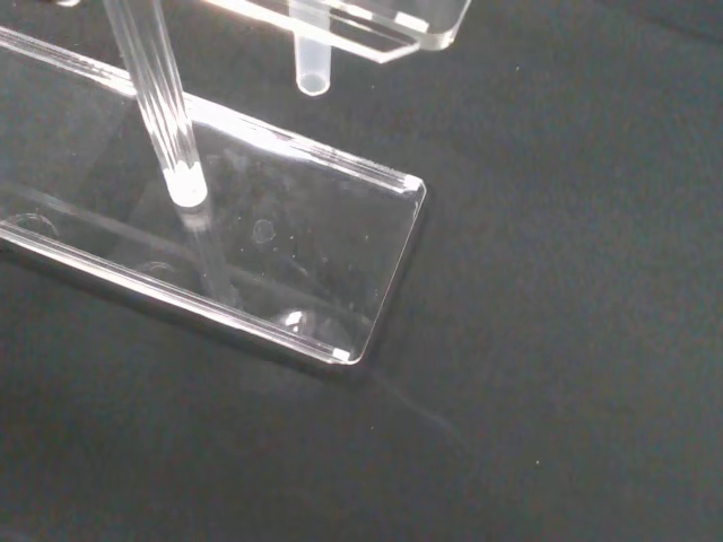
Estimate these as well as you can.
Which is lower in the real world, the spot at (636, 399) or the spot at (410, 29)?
spot at (636, 399)
